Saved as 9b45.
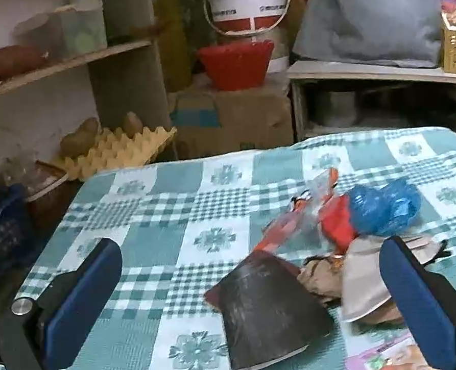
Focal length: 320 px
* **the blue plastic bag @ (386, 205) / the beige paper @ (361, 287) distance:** 0.07 meters.
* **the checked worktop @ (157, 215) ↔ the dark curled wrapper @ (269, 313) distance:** 0.26 meters.
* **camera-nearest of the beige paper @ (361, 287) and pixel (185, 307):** The beige paper @ (361, 287).
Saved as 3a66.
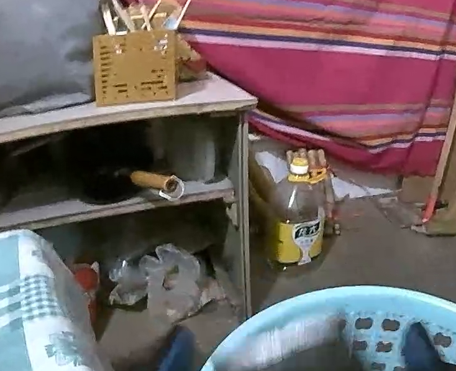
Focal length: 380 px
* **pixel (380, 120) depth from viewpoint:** 1.24 meters.
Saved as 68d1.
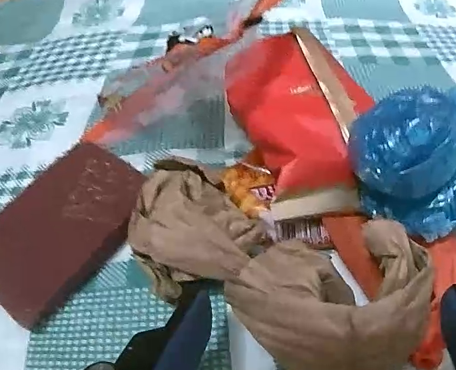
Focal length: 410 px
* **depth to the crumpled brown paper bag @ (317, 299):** 0.11 meters.
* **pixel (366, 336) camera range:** 0.10 meters.
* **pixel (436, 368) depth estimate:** 0.12 meters.
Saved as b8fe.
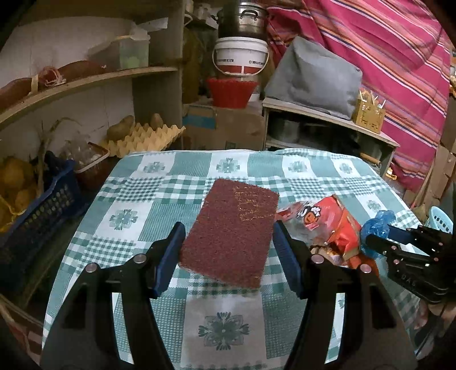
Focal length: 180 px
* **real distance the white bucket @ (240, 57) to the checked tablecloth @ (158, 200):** 0.82 meters.
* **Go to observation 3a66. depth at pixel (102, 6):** 0.67 meters.
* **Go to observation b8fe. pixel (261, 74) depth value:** 0.84 meters.
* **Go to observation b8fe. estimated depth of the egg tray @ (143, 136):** 0.61 meters.
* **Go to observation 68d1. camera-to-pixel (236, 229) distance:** 0.14 meters.
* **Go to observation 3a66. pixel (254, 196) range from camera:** 1.11 meters.
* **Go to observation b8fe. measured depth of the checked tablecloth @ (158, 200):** 0.27 meters.
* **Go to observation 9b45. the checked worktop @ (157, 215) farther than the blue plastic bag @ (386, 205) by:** 0.19 meters.
